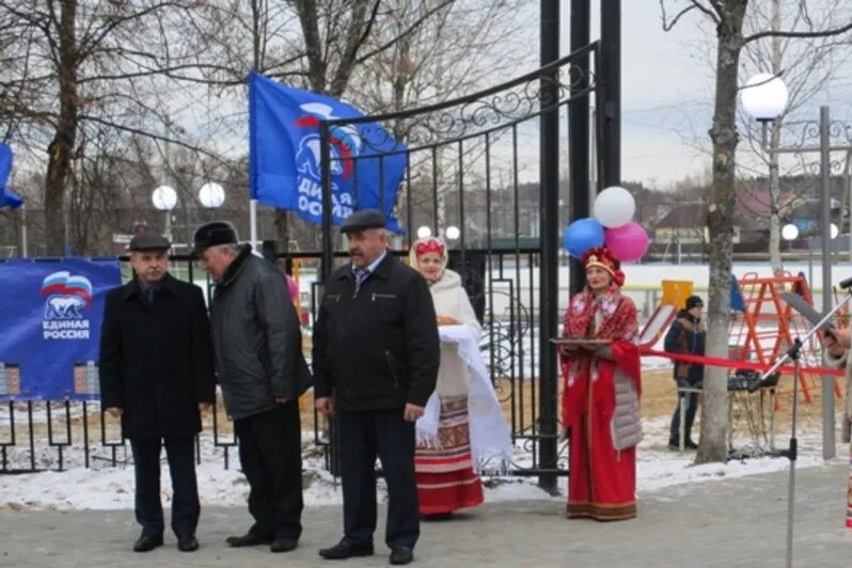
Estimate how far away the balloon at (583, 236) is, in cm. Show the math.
Endpoints: (564, 249), (603, 226)
Real span: about 30.2 cm
Apparent span = sqrt((603 - 564)^2 + (249 - 226)^2) = 45 px
Focal length: about 1330 px
Distance from the camera = focal length * real span / apparent span = 1330 * 30.2 / 45 = 892.6 cm
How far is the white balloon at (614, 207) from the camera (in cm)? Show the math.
Endpoints: (592, 207), (636, 207)
Real span: about 28.5 cm
Apparent span = 636 - 592 = 44 px
Distance from the camera = focal length * real span / apparent span = 1330 * 28.5 / 44 = 861.5 cm
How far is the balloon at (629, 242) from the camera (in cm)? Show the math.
Endpoints: (604, 243), (649, 243)
Real span: about 30.6 cm
Apparent span = 649 - 604 = 45 px
Distance from the camera = focal length * real span / apparent span = 1330 * 30.6 / 45 = 904.4 cm
